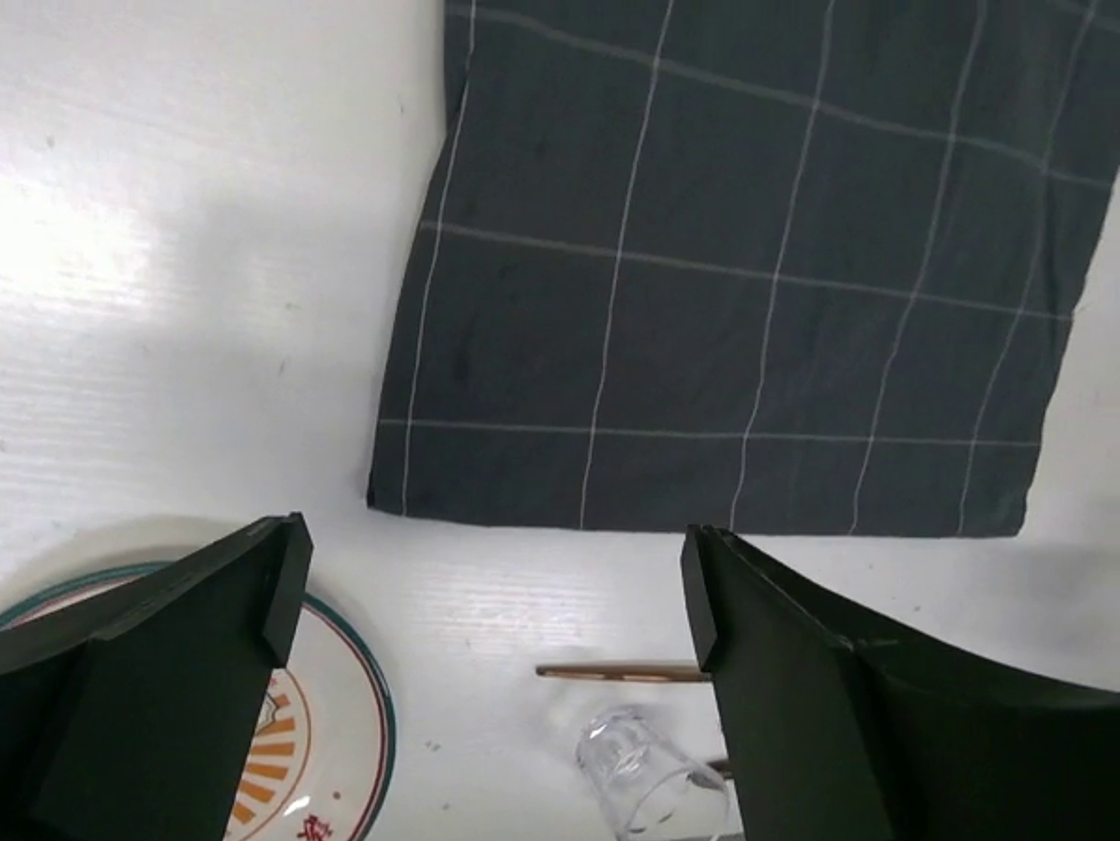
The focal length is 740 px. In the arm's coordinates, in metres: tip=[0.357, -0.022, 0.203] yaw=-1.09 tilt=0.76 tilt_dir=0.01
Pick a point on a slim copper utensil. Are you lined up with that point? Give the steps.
Slim copper utensil: at (635, 673)
Going straight down, the gripper lands at: (333, 405)
Gap right in the image ≈ 0.164 m
Gap up in the image ≈ -0.164 m
Image right, in the arm's axes = (cos(yaw), sin(yaw)) = (cos(-1.09), sin(-1.09)) = (0.462, -0.887)
Image up, in the arm's axes = (-sin(yaw), cos(yaw)) = (0.887, 0.462)
Move = gap right × image right + gap up × image up = 0.164 × (0.462, -0.887) + (-0.164) × (0.887, 0.462) = (-0.070, -0.221) m
Target = tip + move = (0.357, -0.022) + (-0.070, -0.221) = (0.287, -0.243) m
Length of the move = √((-0.070)² + (-0.221)²) = 0.232 m
Lined up (within 0.02 m)? 0.232 ≥ 0.02, so no
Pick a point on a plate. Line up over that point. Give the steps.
Plate: at (323, 750)
Going straight down, the gripper lands at: (333, 405)
Gap right in the image ≈ -0.014 m
Gap up in the image ≈ -0.169 m
Image right, in the arm's axes = (cos(yaw), sin(yaw)) = (cos(-1.09), sin(-1.09)) = (0.462, -0.887)
Image up, in the arm's axes = (-sin(yaw), cos(yaw)) = (0.887, 0.462)
Move = gap right × image right + gap up × image up = -0.014 × (0.462, -0.887) + (-0.169) × (0.887, 0.462) = (-0.156, -0.066) m
Target = tip + move = (0.357, -0.022) + (-0.156, -0.066) = (0.201, -0.088) m
Length of the move = √((-0.156)² + (-0.066)²) = 0.169 m
Already lined up (within 0.02 m)? 0.169 ≥ 0.02, so no
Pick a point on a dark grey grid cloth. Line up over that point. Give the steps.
Dark grey grid cloth: at (751, 253)
Going straight down, the gripper lands at: (333, 405)
Gap right in the image ≈ 0.216 m
Gap up in the image ≈ 0.070 m
Image right, in the arm's axes = (cos(yaw), sin(yaw)) = (cos(-1.09), sin(-1.09)) = (0.462, -0.887)
Image up, in the arm's axes = (-sin(yaw), cos(yaw)) = (0.887, 0.462)
Move = gap right × image right + gap up × image up = 0.216 × (0.462, -0.887) + 0.070 × (0.887, 0.462) = (0.162, -0.159) m
Target = tip + move = (0.357, -0.022) + (0.162, -0.159) = (0.519, -0.181) m
Length of the move = √(0.162² + (-0.159)²) = 0.227 m
Already lined up (within 0.02 m)? 0.227 ≥ 0.02, so no
